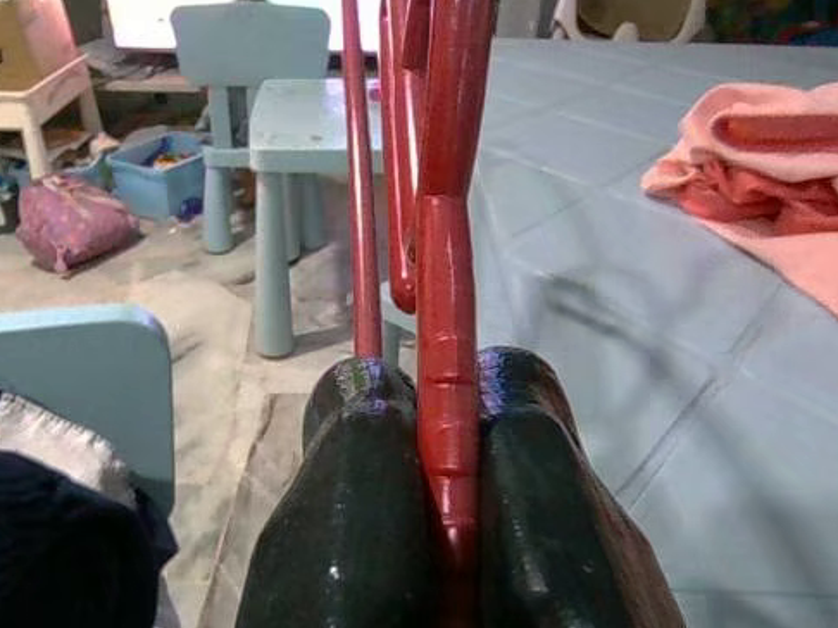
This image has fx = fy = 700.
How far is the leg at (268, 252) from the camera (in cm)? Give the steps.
Actual size ≈ 36.8 cm
Opposite edges: (263, 173), (275, 355)
Size in the image = √((275 − 263)² + (355 − 173)²) = 182 px
Distance from the camera = focal length × actual size ÷ size in the image = 700 × 36.8 ÷ 182 = 141.5 cm
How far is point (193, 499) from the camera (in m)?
1.134
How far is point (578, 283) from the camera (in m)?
0.289
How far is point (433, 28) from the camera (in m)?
0.082
